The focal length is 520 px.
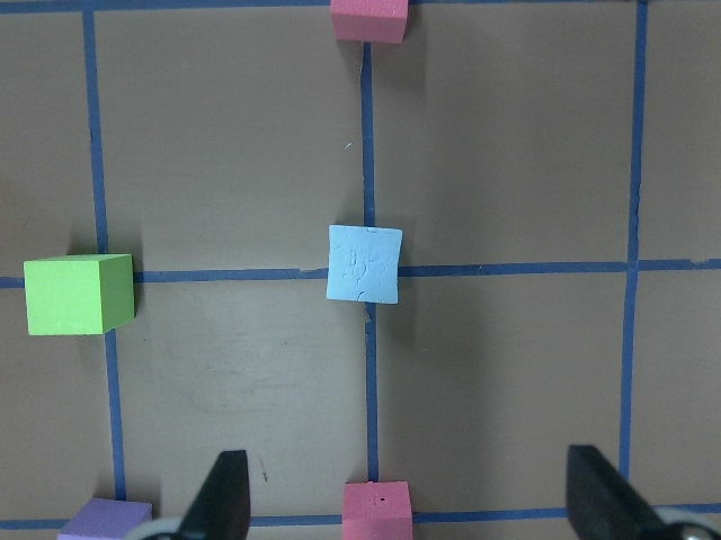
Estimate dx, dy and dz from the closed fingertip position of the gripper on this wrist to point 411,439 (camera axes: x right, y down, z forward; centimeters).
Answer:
(3.3, 10.1, 33.4)

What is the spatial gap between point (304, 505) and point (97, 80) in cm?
43.3

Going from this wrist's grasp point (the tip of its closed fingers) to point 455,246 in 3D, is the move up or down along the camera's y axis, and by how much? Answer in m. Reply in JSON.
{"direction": "up", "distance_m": 0.080}

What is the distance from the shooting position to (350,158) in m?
0.47

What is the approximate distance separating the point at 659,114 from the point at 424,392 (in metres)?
0.33

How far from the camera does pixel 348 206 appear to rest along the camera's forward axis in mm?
471

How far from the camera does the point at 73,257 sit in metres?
0.45

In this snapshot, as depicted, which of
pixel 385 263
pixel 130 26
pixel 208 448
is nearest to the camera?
pixel 385 263

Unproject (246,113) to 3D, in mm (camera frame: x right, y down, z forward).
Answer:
(-104, -141, 462)

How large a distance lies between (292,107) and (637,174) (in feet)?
1.03

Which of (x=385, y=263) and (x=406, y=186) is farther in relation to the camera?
(x=406, y=186)

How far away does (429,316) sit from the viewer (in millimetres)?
482

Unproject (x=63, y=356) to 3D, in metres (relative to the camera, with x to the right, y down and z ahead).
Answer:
(-0.278, 0.078, 0.483)

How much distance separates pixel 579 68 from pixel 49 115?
47.0 cm

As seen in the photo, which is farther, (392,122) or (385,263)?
(392,122)

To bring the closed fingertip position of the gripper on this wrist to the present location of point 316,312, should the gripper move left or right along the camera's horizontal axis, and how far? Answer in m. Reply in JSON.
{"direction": "left", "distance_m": 0.056}

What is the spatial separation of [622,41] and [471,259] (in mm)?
231

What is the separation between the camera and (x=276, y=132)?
0.46 metres

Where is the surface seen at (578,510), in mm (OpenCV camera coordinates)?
(57, 63, 137)

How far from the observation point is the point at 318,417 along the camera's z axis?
49.1 centimetres

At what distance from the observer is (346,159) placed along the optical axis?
467mm

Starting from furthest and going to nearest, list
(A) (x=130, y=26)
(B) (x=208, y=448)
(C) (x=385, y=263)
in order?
1. (B) (x=208, y=448)
2. (A) (x=130, y=26)
3. (C) (x=385, y=263)

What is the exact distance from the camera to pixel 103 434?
491mm

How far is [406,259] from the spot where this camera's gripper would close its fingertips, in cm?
32.5

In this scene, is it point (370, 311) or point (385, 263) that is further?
point (370, 311)

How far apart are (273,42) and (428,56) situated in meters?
0.14

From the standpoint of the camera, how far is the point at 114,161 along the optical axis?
0.47 meters
